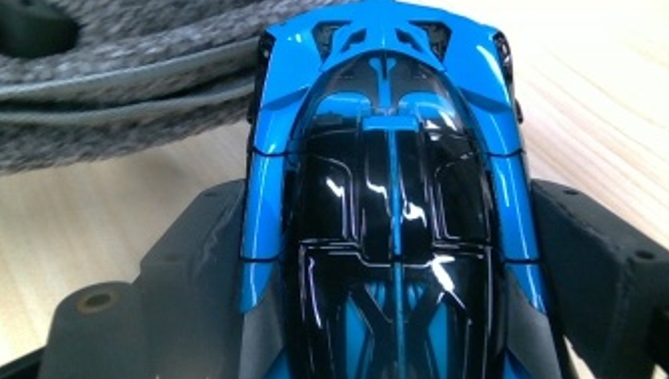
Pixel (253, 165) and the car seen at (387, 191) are 2.7 centimetres apart.
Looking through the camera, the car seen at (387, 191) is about 7.7 centimetres away.
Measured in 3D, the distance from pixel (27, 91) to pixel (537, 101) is 20.4 centimetres.
